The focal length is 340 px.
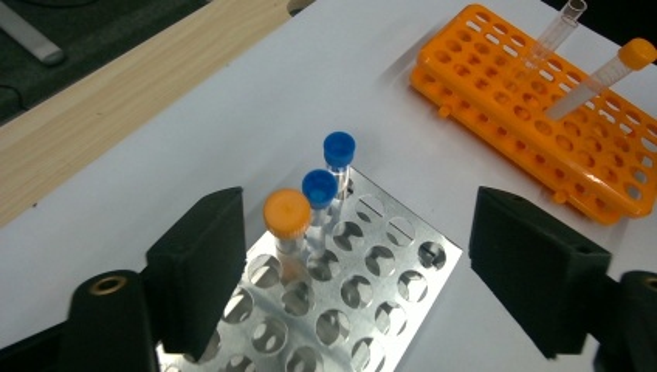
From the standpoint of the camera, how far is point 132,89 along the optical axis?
0.33m

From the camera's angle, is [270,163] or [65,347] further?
[270,163]

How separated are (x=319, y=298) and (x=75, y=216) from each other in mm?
202

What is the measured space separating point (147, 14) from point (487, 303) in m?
1.42

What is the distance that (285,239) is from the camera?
0.499 ft

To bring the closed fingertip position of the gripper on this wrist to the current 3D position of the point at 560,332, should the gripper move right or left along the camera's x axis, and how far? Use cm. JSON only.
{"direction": "right", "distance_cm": 3.9}

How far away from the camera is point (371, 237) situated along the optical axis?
203 millimetres

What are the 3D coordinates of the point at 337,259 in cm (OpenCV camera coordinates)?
(0.5, 4.2, 19.4)

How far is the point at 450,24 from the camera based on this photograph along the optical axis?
0.34 m

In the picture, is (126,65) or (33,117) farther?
(126,65)

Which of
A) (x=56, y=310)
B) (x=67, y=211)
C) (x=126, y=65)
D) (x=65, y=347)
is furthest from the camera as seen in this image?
(x=126, y=65)

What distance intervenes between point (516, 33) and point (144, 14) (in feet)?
4.27

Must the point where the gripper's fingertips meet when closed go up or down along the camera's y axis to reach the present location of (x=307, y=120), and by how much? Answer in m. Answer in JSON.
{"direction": "up", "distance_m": 0.071}

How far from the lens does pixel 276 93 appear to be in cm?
32.9

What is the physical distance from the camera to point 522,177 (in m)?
0.33

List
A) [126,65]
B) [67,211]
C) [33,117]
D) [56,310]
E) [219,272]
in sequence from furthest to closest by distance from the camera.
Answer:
[126,65] > [33,117] > [67,211] > [56,310] > [219,272]

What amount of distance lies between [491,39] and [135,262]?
0.41 m

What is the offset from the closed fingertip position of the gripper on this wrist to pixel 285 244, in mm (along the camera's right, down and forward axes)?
(-30, 20, 49)

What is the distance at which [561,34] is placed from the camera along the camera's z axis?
272 mm

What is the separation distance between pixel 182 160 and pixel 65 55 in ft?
3.80

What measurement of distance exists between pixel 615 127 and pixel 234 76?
1.215 ft

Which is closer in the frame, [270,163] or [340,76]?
[270,163]

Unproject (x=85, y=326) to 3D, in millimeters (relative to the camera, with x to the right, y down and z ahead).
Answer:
(-39, 22, 53)

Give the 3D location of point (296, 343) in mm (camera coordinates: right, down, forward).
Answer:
(-16, 81, 173)

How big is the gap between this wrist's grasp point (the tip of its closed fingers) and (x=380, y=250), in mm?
95

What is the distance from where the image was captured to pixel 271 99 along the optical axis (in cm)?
32.5

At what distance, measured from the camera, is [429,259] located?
0.675 ft
